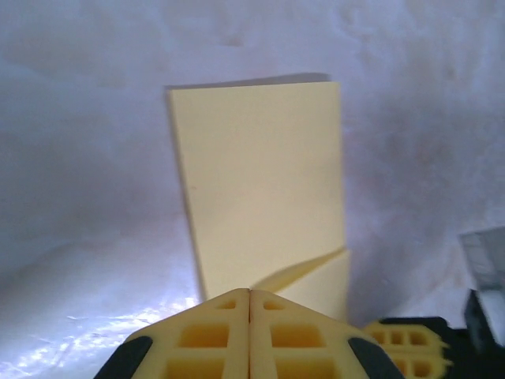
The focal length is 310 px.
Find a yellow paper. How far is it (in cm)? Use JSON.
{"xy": [258, 146], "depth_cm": 14.9}
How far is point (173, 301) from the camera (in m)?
0.130
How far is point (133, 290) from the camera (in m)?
0.119
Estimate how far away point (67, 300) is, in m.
0.106
